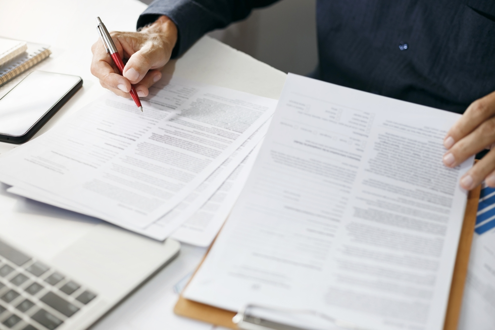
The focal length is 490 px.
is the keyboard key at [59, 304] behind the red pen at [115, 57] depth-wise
no
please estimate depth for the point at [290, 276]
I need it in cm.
roughly 40.2cm
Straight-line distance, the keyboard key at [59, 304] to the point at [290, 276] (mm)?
roughly 184mm
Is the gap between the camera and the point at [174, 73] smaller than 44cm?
no
